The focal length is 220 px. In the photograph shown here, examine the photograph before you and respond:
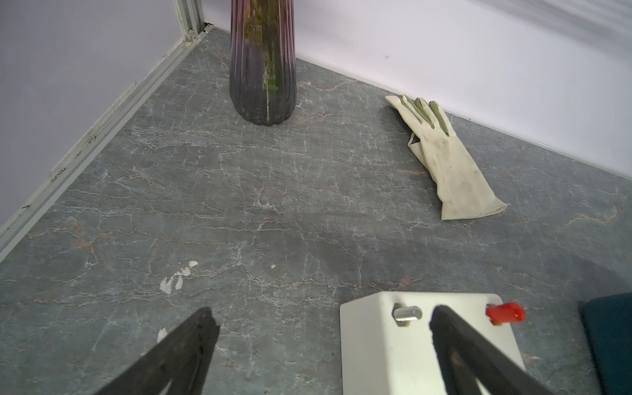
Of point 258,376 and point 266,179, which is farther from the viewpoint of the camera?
point 266,179

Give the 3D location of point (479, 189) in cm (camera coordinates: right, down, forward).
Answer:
(27.6, -0.9, 38.3)

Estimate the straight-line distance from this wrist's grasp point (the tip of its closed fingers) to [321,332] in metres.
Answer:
0.171

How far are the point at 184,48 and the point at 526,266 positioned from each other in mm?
673

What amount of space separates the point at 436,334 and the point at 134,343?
257mm

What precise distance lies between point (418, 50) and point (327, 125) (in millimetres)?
240

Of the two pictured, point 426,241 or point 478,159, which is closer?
point 426,241

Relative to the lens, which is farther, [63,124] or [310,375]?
[63,124]

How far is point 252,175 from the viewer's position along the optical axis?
309 millimetres

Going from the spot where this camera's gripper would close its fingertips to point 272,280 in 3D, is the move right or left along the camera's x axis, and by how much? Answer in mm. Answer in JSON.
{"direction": "left", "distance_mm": 53}

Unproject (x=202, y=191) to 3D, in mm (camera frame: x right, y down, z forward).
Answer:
(-149, -4, 284)

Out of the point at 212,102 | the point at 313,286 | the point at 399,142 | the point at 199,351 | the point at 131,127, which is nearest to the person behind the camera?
the point at 199,351

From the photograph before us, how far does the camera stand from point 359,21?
41.8cm

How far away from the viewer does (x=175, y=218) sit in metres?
0.262

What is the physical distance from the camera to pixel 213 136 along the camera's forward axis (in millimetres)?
326

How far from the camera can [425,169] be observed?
38.6 centimetres

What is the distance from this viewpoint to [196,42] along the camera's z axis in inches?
16.45

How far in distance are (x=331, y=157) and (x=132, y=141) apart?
27.6 centimetres

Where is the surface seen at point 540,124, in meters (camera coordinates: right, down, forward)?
(0.487, -0.145, 0.486)

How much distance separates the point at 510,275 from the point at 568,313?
0.299 ft

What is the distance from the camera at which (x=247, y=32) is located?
0.261 m

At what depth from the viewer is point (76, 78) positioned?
0.928ft

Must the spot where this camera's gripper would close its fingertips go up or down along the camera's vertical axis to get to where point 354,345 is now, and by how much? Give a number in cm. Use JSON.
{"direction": "down", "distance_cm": 7.6}

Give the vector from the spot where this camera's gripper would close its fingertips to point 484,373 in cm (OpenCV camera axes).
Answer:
(4.9, -0.1, -3.0)

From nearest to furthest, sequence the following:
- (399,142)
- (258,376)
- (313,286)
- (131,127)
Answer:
(258,376)
(313,286)
(131,127)
(399,142)

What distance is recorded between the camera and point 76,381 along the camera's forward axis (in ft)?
0.611

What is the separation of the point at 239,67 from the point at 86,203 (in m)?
0.234
